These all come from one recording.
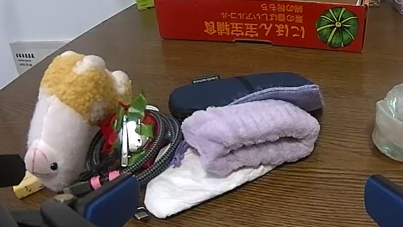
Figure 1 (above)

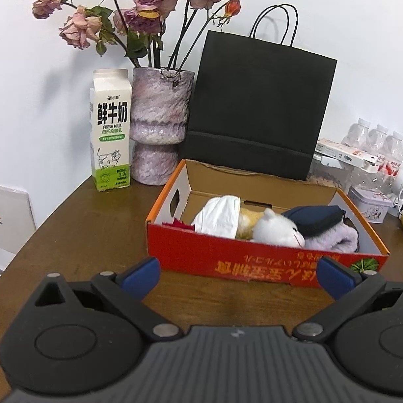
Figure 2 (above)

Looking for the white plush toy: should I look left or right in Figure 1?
Left.
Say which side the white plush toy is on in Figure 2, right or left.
Right.
